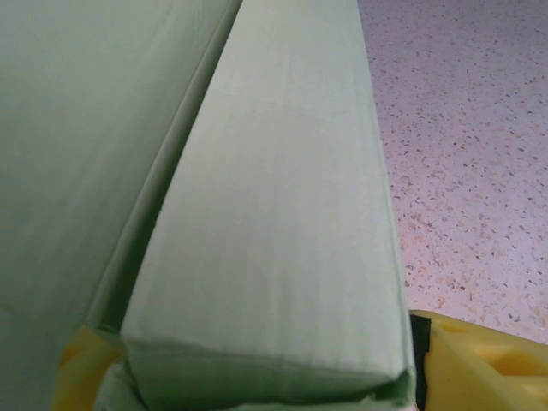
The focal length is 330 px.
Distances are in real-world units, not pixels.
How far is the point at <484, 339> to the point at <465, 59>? 12 in
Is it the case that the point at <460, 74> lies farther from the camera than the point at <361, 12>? No
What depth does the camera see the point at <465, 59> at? 12 in
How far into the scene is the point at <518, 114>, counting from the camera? 10 in
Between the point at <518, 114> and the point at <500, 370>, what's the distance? 10 in
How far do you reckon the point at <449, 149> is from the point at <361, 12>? 9 in
